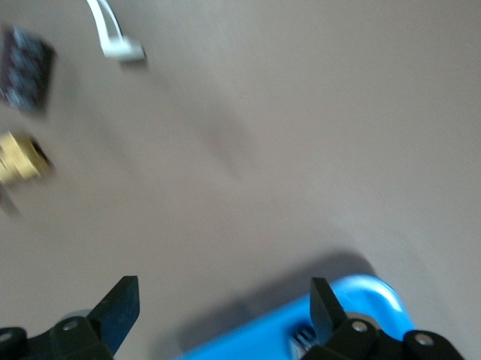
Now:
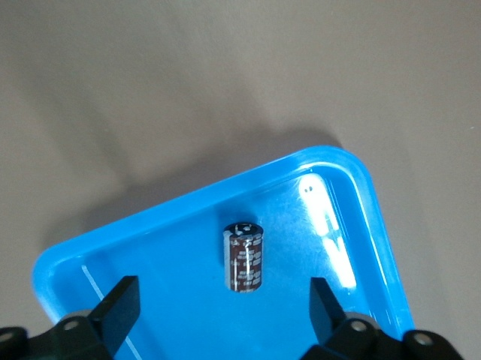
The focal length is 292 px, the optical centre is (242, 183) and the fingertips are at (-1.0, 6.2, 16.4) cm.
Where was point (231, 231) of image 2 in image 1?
[294, 337]
